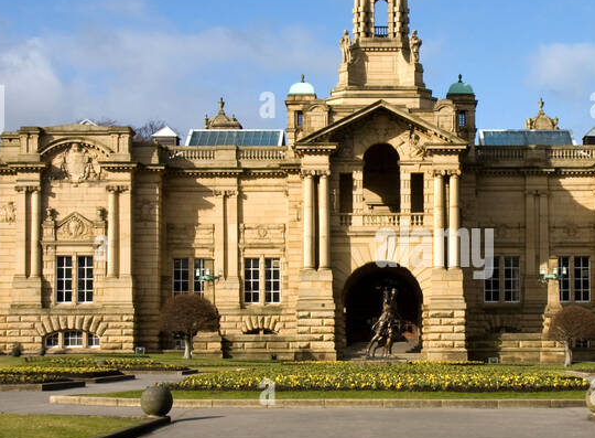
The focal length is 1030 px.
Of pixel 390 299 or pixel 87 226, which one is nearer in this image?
pixel 390 299

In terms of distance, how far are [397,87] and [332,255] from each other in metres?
13.4

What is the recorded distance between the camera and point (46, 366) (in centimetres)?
4447

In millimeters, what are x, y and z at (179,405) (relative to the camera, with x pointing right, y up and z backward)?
(-3433, -5451, -30509)

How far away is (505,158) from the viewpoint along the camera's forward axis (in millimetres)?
66637

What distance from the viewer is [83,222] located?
2609 inches

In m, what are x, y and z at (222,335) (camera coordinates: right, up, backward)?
(-4.38, -6.88, -61.32)

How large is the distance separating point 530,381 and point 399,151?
2908cm

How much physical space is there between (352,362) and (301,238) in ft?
56.8

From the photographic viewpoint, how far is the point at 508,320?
211 ft

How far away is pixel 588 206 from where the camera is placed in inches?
2578

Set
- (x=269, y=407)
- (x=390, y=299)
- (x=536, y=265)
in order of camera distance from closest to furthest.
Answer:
(x=269, y=407)
(x=390, y=299)
(x=536, y=265)

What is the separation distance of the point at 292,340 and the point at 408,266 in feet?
26.3

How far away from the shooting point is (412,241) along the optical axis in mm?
60568

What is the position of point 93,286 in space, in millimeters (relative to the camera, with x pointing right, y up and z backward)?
(-12581, -4257, -66297)

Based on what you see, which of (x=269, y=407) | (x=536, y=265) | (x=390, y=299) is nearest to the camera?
(x=269, y=407)

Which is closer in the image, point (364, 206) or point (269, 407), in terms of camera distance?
point (269, 407)

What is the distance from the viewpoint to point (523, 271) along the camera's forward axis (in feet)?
215

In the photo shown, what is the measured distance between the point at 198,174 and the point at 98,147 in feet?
20.9

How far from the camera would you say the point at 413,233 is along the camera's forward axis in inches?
2388

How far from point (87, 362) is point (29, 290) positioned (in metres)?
18.9

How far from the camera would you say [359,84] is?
68.3m

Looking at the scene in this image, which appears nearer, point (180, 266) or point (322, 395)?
point (322, 395)
